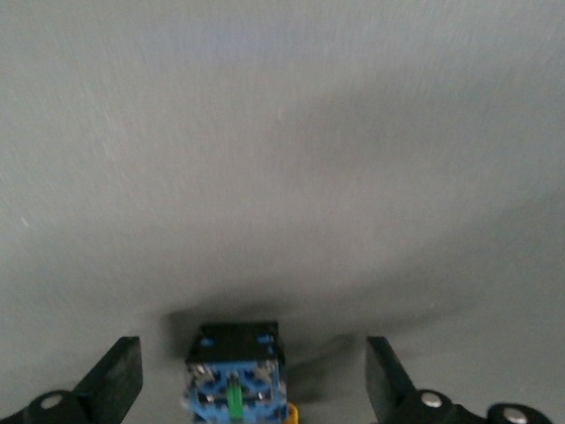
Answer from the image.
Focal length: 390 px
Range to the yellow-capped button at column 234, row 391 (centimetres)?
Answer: 13.2 cm or so.
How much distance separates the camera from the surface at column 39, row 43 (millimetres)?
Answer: 132 mm or so.
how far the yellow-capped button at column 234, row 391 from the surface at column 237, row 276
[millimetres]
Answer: Approximately 42 mm.
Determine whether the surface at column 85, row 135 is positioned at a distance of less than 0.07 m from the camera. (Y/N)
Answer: N
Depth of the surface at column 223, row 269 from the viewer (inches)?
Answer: 6.0 in, roughly.
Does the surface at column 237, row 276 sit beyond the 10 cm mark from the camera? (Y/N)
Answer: Y
